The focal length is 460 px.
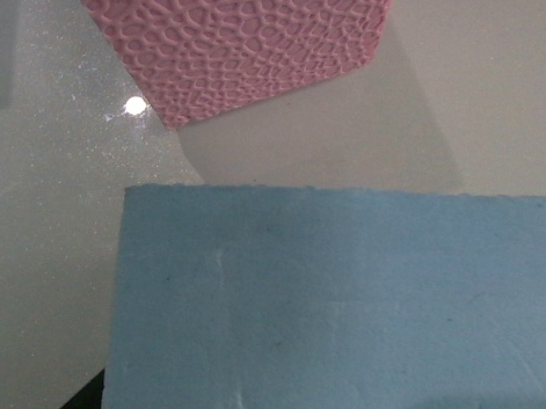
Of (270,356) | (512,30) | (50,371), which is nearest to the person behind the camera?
(270,356)

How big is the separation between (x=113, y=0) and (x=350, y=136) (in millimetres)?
74

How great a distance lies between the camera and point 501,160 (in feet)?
0.424

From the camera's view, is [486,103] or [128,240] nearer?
[128,240]

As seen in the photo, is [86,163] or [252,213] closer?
[252,213]

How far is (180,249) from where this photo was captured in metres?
0.060

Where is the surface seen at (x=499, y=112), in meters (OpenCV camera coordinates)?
(0.066, -0.027, 0.133)

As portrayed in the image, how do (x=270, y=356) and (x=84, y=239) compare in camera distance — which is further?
(x=84, y=239)

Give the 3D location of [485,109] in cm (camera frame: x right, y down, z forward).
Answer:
(6.2, -2.8, 13.3)

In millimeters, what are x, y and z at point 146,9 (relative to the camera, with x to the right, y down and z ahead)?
(-21, -33, 81)

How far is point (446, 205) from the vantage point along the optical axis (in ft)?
0.198

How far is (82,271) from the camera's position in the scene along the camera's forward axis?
0.124 m

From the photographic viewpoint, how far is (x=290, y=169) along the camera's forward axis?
13.0 centimetres

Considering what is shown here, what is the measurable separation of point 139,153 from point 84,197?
0.063 ft

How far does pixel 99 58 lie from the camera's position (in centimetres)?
14.0

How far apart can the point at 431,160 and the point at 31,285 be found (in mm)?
114

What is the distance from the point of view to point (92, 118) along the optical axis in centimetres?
13.5

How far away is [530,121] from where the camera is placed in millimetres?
132

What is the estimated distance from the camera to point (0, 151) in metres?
0.133

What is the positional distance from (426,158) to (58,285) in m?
0.106

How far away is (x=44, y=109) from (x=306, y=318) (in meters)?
0.113

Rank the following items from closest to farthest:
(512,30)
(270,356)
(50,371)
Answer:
(270,356) < (50,371) < (512,30)
